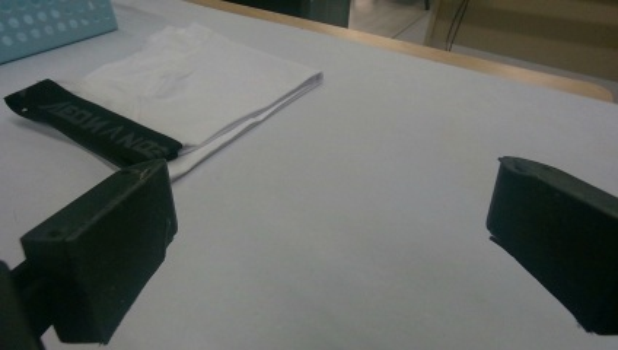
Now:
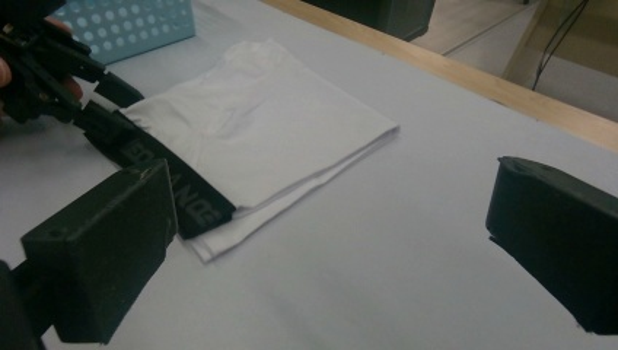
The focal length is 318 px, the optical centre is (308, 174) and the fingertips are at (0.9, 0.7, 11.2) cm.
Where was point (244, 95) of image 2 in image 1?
[175, 65]
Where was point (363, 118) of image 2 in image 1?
[289, 71]
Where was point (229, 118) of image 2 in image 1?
[164, 83]
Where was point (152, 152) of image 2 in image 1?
[89, 112]
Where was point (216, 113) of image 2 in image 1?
[150, 80]
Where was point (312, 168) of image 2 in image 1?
[248, 110]
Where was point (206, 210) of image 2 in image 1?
[153, 147]
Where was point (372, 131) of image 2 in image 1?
[298, 79]
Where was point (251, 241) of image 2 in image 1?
[198, 170]
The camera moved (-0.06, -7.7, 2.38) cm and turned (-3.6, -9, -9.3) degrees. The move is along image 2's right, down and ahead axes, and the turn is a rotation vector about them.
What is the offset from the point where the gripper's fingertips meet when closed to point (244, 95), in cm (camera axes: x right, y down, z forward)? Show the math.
In image 1: (175, 65)
Lens distortion: small
Corrected for the turn = (175, 65) rotated by (3.6, 9, 9.3) degrees = (248, 32)
Parallax in y = 32 - 95 = -63 px
Pixels from centre = 32 - 174 = -142 px
Depth = (focal length * move down - pixels from centre * move ahead) / parallax = (318 * (-7.7) - (-142) * 2.38) / (-63) = (-2448.6 - (-337.96)) / (-63) = -2110.64 / (-63) = 33.5 cm
Right of the camera = (x - centre x) * depth / focal length = (244 - 308) * 33.5 / 318 = -6.7 cm
Down from the camera = (y - centre y) * depth / focal length = (95 - 174) * 33.5 / 318 = -8.3 cm
From the fingertips = (right, down, depth) - fingertips = (-6.7, -8.3, 33.5) - (0.9, 0.7, 11.2) = (-7.6, -9.0, 22.3) cm
Between the fingers? no
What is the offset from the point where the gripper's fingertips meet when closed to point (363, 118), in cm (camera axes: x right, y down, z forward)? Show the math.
In image 1: (289, 71)
Lens distortion: small
Corrected for the turn = (289, 71) rotated by (3.6, 9, 9.3) degrees = (358, 50)
Parallax in y = 50 - 118 = -68 px
Pixels from centre = 50 - 174 = -124 px
Depth = (focal length * move down - pixels from centre * move ahead) / parallax = (318 * (-7.7) - (-124) * 2.38) / (-68) = (-2448.6 - (-295.12)) / (-68) = -2153.48 / (-68) = 31.7 cm
Right of the camera = (x - centre x) * depth / focal length = (363 - 308) * 31.7 / 318 = 5.5 cm
Down from the camera = (y - centre y) * depth / focal length = (118 - 174) * 31.7 / 318 = -5.6 cm
From the fingertips = (right, down, depth) - fingertips = (5.5, -5.6, 31.7) - (0.9, 0.7, 11.2) = (4.6, -6.3, 20.5) cm
Between the fingers? no
